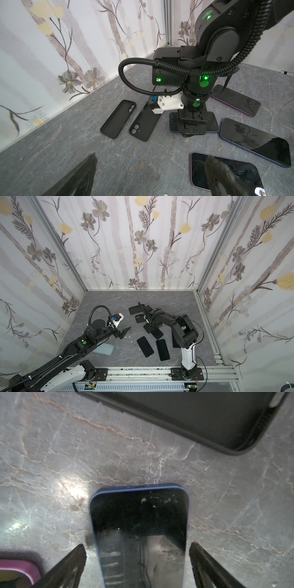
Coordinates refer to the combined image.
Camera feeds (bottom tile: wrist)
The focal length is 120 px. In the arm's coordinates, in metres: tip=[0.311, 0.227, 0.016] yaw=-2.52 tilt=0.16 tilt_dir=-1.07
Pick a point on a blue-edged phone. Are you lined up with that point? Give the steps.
Blue-edged phone: at (139, 513)
Going straight down, the gripper lands at: (135, 551)
Offset right in the picture: about 0.002 m
Offset up in the picture: about 0.032 m
Picture right, in the arm's axes = (cos(yaw), sin(yaw)) = (cos(-2.52), sin(-2.52)) = (-0.813, -0.582)
Picture up, in the arm's axes = (-sin(yaw), cos(yaw)) = (0.582, -0.813)
Move = offset right * picture right + offset up * picture up = 0.002 * (-0.813, -0.582) + 0.032 * (0.582, -0.813) = (0.017, -0.027) m
New position = tip + move = (0.311, 0.227) + (0.017, -0.027) = (0.328, 0.200) m
Distance to move = sqrt(0.017^2 + (-0.027)^2) = 0.032 m
Lined up (within 0.02 m)? 0.032 >= 0.02, so no
